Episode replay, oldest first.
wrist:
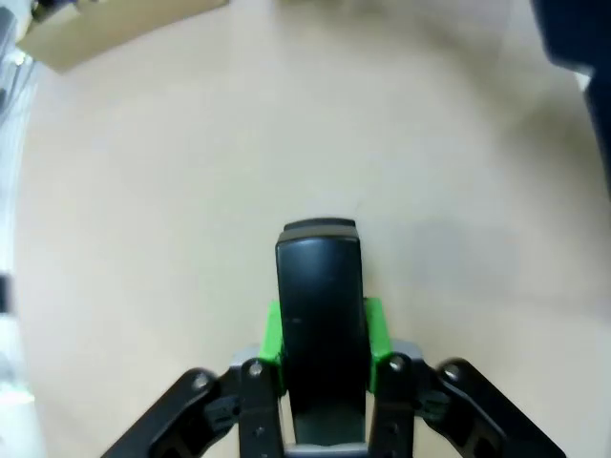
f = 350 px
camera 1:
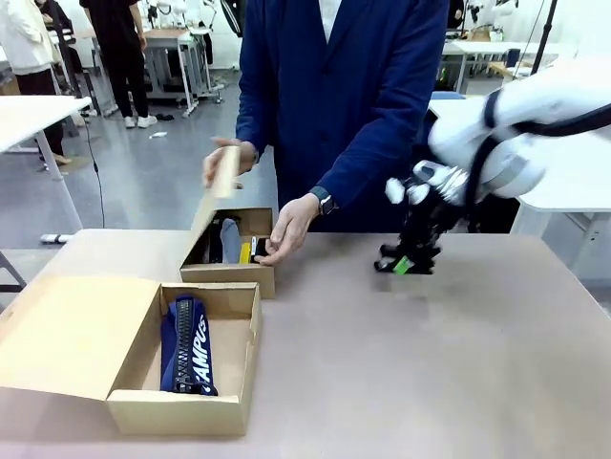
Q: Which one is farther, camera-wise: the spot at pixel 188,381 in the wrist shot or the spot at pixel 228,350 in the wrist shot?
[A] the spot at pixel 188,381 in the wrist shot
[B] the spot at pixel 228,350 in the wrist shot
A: [B] the spot at pixel 228,350 in the wrist shot
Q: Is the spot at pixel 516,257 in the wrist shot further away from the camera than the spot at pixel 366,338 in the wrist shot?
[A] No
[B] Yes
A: [B] Yes
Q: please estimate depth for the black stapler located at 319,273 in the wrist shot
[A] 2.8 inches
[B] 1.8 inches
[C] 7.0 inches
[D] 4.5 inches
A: [D] 4.5 inches
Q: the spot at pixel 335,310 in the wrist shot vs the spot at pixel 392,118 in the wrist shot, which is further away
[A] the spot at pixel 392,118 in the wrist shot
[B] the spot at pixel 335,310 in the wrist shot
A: [A] the spot at pixel 392,118 in the wrist shot
